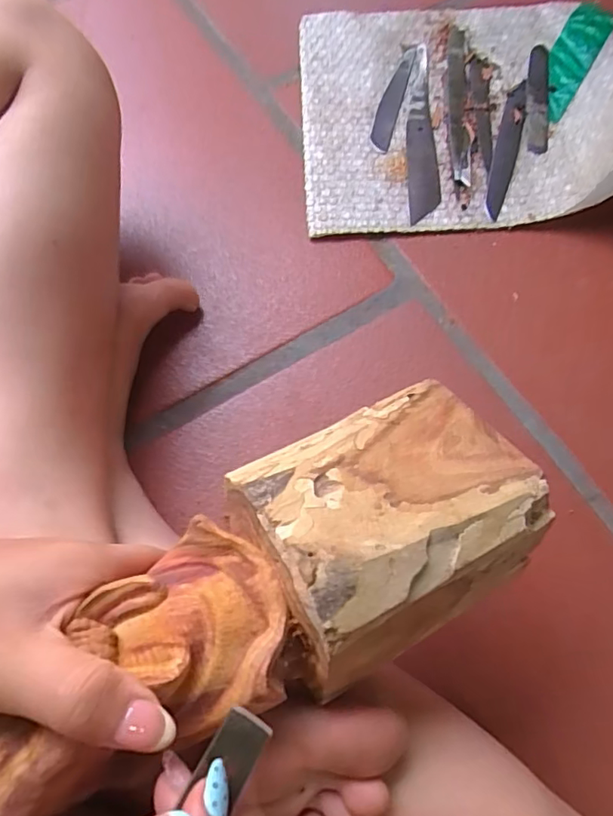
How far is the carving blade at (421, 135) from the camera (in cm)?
52.8
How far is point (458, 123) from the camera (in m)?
0.53
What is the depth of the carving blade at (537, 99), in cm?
54.7
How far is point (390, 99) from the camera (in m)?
0.54
